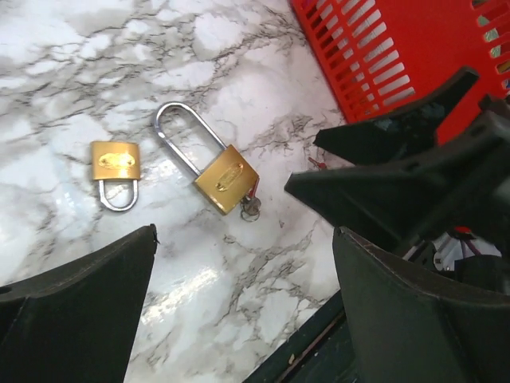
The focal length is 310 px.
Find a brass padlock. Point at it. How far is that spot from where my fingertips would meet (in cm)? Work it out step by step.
Where the fingertips would meet: at (243, 234), depth ~ 14.9 cm
Brass padlock: at (227, 179), depth ~ 30.2 cm
Ahead = object depth - fingertip depth = 30.2 - 14.9 = 15.3 cm
Right of the fingertips ~ -2.2 cm
Down from the fingertips ~ -3.4 cm
Total distance = sqrt(ahead**2 + right**2 + down**2) = sqrt(15.3**2 + (-2.2)**2 + (-3.4)**2) = 15.8 cm
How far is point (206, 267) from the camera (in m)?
0.289
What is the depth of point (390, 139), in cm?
24.7
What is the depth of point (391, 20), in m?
0.327
